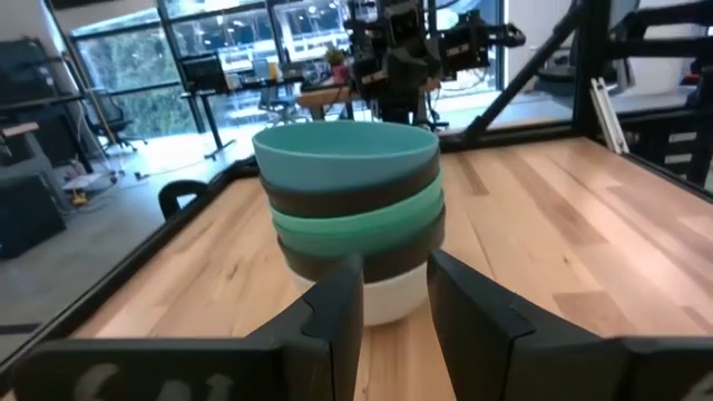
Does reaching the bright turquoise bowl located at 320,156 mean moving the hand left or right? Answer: That's left.
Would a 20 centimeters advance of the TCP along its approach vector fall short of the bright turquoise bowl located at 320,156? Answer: no
